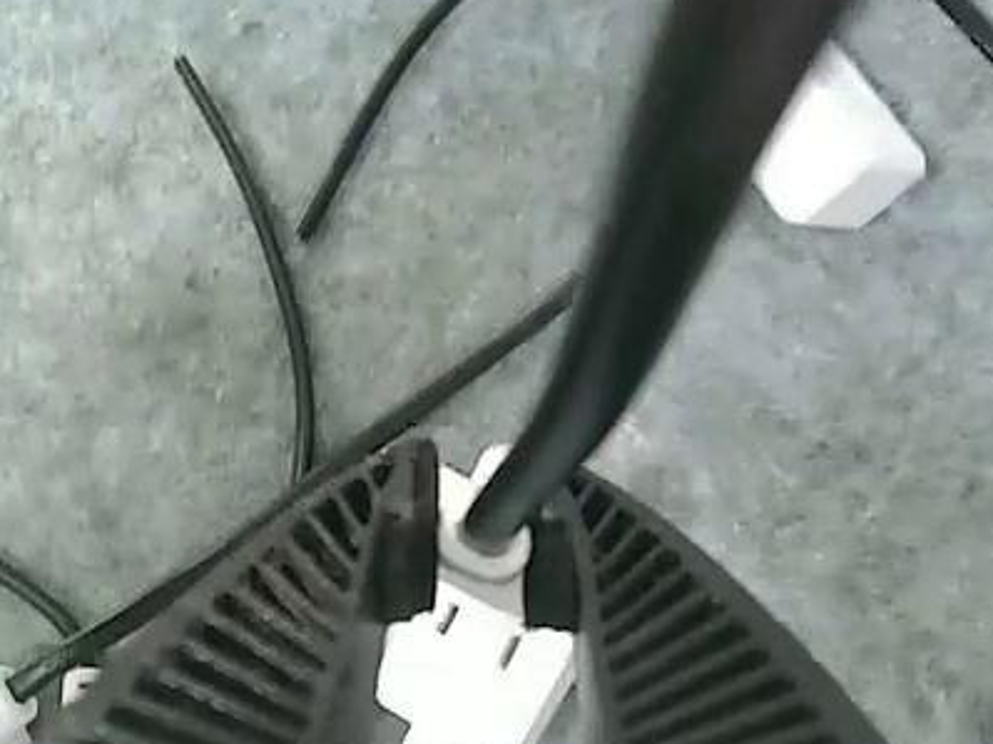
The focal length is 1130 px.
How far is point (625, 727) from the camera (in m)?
0.09
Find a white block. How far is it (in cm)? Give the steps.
Pixel: (839, 155)
Endpoints: (767, 201), (885, 102)
Size in pixels = √((885 − 767)² + (201 − 102)²) = 154 px
Physical size ≈ 3.0 cm
Depth = focal length × physical size / size in pixels = 1130 × 3.0 / 154 = 22.0 cm
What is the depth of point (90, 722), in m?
0.09
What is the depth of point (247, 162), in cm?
27.6
